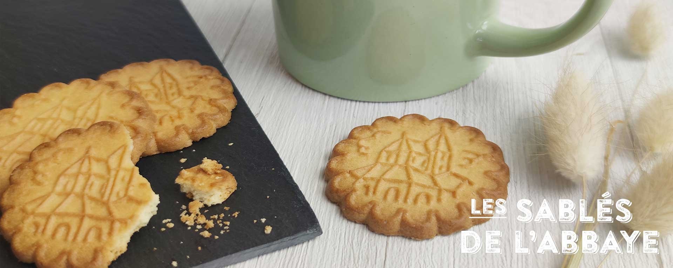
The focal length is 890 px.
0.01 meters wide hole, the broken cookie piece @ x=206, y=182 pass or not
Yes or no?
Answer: No
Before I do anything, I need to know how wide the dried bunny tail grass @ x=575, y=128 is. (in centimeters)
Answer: I'd put it at 2.2 centimeters.
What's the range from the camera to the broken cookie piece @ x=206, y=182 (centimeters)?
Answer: It's about 30.5 centimeters away.
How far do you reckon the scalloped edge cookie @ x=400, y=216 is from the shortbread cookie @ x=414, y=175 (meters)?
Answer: Around 0.019 meters, point to point.
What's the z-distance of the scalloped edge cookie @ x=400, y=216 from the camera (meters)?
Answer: It's about 0.297 meters away.
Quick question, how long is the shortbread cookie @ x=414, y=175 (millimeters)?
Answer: Looks like 63 millimeters.
